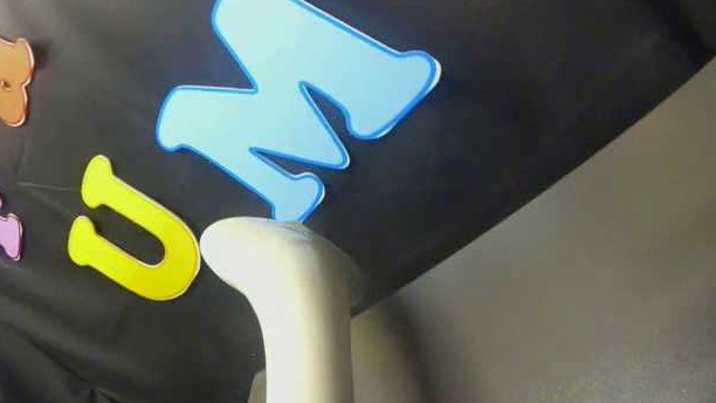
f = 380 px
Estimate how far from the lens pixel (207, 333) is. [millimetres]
Depth: 682 mm.
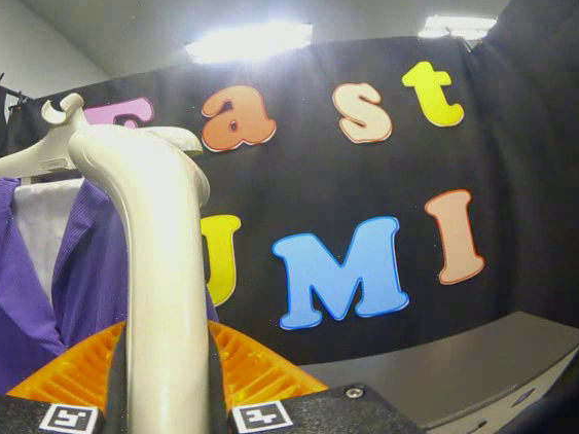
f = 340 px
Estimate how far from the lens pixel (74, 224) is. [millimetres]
Depth: 315 mm.
